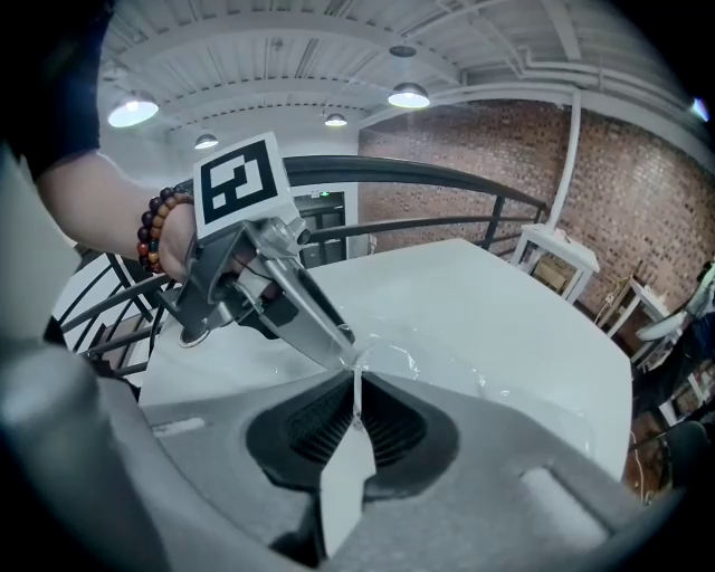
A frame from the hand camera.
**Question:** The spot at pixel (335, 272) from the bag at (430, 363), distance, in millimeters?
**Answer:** 234

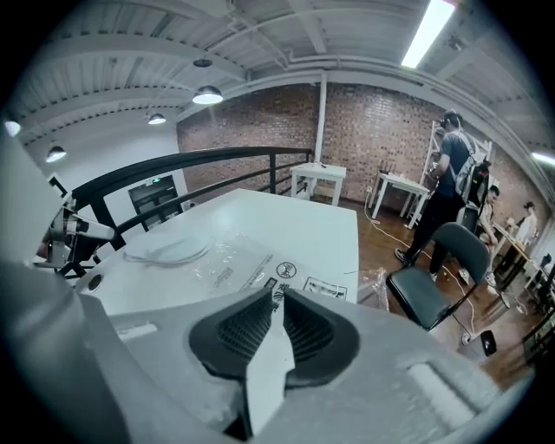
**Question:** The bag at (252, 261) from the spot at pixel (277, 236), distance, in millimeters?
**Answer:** 100

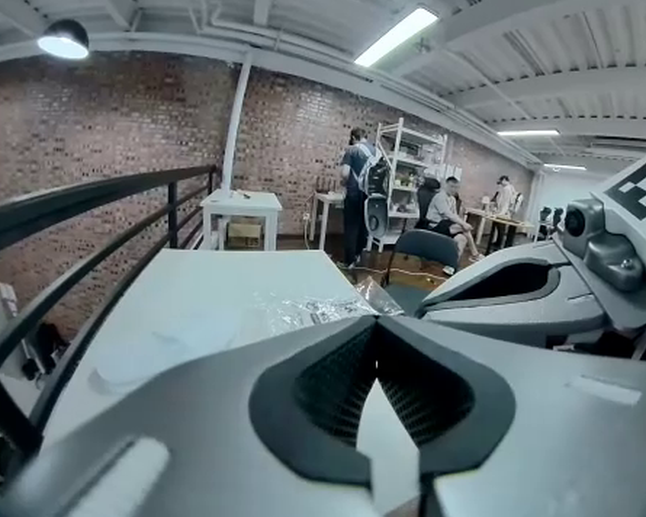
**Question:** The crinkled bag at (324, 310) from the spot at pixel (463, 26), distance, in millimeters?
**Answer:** 2661

